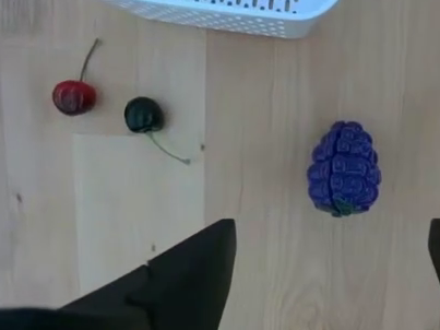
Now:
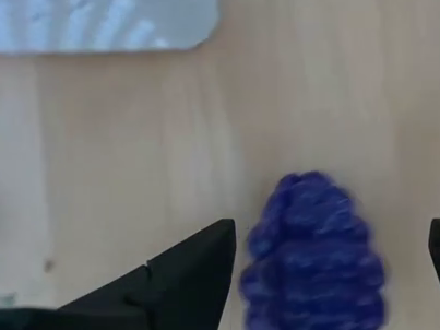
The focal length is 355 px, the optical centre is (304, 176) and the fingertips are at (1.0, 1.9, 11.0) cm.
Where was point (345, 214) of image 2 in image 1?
[367, 147]
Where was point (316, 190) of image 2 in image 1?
[354, 132]
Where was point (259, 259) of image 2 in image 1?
[318, 162]
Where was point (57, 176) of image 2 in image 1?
[212, 99]
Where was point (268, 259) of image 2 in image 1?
[325, 162]
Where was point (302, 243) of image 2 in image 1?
[343, 157]
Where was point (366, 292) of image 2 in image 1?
[370, 185]
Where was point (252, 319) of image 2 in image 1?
[312, 189]
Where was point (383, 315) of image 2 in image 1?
[376, 197]
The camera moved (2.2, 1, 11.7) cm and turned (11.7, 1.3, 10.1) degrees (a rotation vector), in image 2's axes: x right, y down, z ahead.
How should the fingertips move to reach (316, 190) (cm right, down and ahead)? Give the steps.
In image 1: (354, 132)
Lens distortion: small
Corrected for the turn = (354, 132) rotated by (-11.7, -1.3, -10.1) degrees = (343, 197)
Parallax in x = 343 - 316 = 27 px
Pixels from centre = 343 - 304 = 39 px
Depth = (focal length * move right - pixels from centre * move ahead) / parallax = (355 * 2.2 - 39 * 11.7) / 27 = (781 - 456.3) / 27 = 324.7 / 27 = 12.0 cm
Right of the camera = (x - centre x) * depth / focal length = (316 - 304) * 12.0 / 355 = 0.4 cm
Down from the camera = (y - centre y) * depth / focal length = (190 - 176) * 12.0 / 355 = 0.5 cm
Offset = (right, down, depth) - fingertips = (0.4, 0.5, 12.0) - (1.0, 1.9, 11.0) = (-0.6, -1.4, 1.0) cm
Between the fingers? maybe
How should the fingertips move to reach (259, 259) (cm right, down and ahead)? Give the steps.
In image 1: (318, 162)
Lens distortion: small
Corrected for the turn = (318, 162) rotated by (-11.7, -1.3, -10.1) degrees = (314, 233)
Parallax in x = 314 - 259 = 55 px
Pixels from centre = 314 - 304 = 10 px
Depth = (focal length * move right - pixels from centre * move ahead) / parallax = (355 * 2.2 - 10 * 11.7) / 55 = (781 - 117) / 55 = 664 / 55 = 12.1 cm
Right of the camera = (x - centre x) * depth / focal length = (259 - 304) * 12.1 / 355 = -1.5 cm
Down from the camera = (y - centre y) * depth / focal length = (259 - 176) * 12.1 / 355 = 2.8 cm
Offset = (right, down, depth) - fingertips = (-1.5, 2.8, 12.1) - (1.0, 1.9, 11.0) = (-2.5, 0.9, 1.1) cm
Between the fingers? maybe
